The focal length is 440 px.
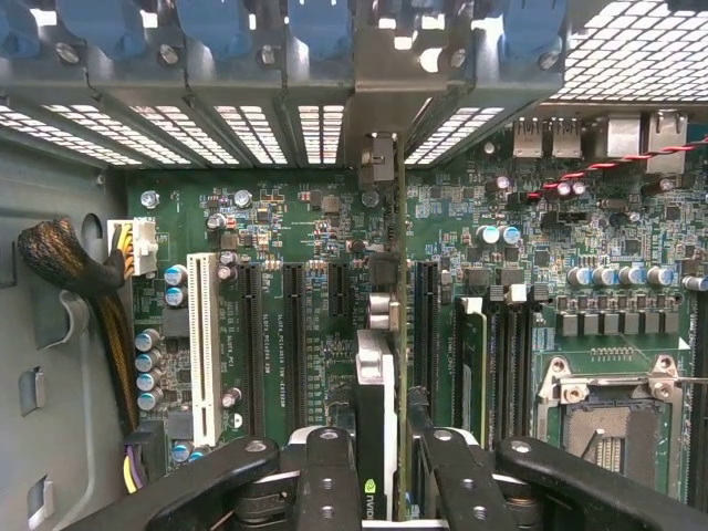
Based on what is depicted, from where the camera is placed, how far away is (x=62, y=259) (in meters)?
0.130

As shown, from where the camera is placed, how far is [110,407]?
0.191 meters

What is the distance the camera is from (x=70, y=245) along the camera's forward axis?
13.2 cm

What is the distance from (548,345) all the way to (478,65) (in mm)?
159

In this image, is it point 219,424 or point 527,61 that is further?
point 219,424

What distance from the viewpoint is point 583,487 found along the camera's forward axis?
0.261 feet

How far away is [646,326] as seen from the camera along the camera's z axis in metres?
0.209

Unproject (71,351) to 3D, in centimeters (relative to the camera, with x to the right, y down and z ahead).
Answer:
(-10.7, 3.1, 16.4)

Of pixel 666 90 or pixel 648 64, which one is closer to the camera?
pixel 648 64

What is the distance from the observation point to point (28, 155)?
0.140m

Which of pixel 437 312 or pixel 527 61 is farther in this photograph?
pixel 437 312

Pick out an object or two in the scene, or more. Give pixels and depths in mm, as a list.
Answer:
- memory stick (475, 366): 189 mm
- processor socket (608, 426): 215 mm
- green motherboard (321, 221): 201 mm
- gpu (376, 398): 128 mm

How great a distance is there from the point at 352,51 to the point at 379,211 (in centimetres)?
11.4

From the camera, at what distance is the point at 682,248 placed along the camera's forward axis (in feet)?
0.698

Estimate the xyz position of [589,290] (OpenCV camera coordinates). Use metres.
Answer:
(0.115, 0.010, 0.211)

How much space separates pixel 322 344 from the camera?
206 mm

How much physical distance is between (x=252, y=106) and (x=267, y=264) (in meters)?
0.103

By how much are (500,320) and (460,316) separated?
0.021m
